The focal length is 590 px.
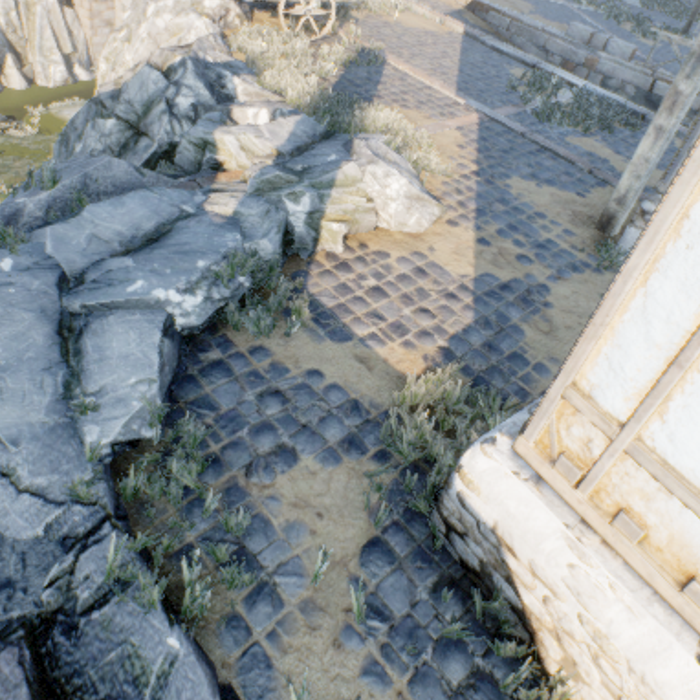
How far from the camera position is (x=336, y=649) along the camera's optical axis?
393 cm

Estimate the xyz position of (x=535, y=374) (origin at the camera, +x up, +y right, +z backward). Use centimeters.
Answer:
(-21, 188, -595)

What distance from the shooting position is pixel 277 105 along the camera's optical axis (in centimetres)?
849

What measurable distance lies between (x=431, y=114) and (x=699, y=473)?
8700 mm

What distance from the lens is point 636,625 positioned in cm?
339

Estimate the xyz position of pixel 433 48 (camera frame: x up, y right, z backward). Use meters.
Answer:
(7.28, 2.02, -13.09)

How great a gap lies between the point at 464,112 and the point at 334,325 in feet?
22.2

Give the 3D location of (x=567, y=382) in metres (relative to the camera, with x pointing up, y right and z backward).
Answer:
(-0.16, 1.25, -3.40)

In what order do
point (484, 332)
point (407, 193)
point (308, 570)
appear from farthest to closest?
point (407, 193) → point (484, 332) → point (308, 570)

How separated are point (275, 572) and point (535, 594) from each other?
167 centimetres

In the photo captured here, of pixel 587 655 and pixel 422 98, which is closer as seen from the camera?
pixel 587 655

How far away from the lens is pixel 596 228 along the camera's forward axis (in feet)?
27.3

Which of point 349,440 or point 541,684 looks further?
point 349,440

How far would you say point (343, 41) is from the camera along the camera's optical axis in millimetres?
11794

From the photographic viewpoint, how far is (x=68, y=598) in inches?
143

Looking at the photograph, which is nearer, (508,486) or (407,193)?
(508,486)

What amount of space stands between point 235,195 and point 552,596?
5.02 m

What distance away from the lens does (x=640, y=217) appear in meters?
7.41

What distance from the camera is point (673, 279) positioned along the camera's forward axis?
107 inches

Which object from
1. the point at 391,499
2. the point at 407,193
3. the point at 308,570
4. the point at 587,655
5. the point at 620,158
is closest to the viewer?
the point at 587,655

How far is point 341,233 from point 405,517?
3.31 meters

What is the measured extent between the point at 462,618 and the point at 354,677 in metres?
0.82

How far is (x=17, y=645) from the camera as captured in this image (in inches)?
126
